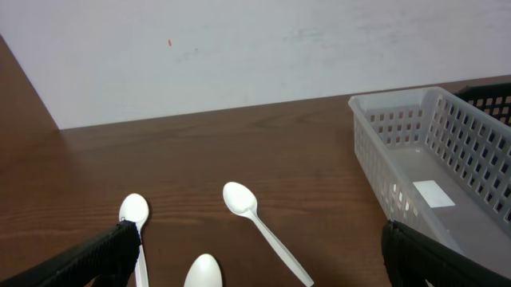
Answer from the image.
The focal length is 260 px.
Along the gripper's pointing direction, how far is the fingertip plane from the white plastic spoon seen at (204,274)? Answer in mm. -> 101mm
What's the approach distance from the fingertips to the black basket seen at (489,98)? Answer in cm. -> 27.4cm
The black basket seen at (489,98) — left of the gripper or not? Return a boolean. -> false
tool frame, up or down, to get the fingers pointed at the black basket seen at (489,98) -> down
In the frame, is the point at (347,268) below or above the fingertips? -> below
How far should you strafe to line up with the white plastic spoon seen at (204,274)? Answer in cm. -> left: 5.1cm
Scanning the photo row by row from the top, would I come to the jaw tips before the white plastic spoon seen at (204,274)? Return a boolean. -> true
